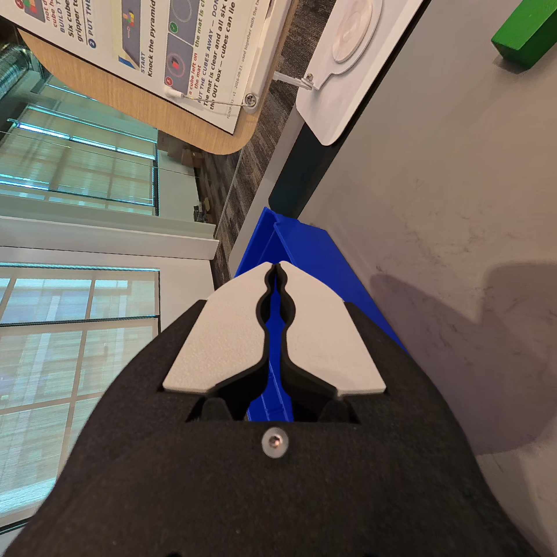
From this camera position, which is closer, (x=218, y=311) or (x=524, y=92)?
(x=218, y=311)

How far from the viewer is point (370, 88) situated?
288mm

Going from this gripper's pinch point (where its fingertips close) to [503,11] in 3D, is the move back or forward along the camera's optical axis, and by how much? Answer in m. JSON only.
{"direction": "forward", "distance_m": 0.034}

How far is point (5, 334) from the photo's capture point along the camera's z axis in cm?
216.6

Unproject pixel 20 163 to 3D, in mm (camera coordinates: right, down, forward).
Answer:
(-3744, -1667, 3387)

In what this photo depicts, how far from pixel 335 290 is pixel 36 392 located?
2940 millimetres

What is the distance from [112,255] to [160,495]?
3.68 meters

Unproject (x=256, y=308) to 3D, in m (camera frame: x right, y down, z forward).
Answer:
(-0.009, 0.012, 0.092)

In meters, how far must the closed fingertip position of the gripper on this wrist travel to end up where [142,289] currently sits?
3.31

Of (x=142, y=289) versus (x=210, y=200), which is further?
(x=210, y=200)

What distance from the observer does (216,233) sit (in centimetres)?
352.9

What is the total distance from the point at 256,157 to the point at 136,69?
7.656 feet

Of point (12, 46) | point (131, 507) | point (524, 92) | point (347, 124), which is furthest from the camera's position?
point (12, 46)

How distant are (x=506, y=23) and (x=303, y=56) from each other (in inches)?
81.75

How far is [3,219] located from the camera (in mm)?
2314

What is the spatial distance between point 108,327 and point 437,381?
3100 millimetres

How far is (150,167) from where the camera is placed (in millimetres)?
4573

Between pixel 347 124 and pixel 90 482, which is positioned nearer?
pixel 90 482

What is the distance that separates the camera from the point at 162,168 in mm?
4639

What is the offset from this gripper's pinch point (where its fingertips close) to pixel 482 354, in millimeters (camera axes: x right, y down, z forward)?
(162, 68, 40)

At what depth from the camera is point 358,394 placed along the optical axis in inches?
2.48

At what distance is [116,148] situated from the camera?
4503 millimetres

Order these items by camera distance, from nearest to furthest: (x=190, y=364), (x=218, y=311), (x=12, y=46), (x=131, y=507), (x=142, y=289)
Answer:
(x=131, y=507) < (x=190, y=364) < (x=218, y=311) < (x=142, y=289) < (x=12, y=46)

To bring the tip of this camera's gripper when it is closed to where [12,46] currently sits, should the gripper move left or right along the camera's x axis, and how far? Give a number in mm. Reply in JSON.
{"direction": "left", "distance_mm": 4062}

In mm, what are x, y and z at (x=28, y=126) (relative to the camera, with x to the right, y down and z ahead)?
(-4153, -2526, 3888)

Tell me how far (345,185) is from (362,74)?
0.13 m

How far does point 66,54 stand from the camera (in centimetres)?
23.4
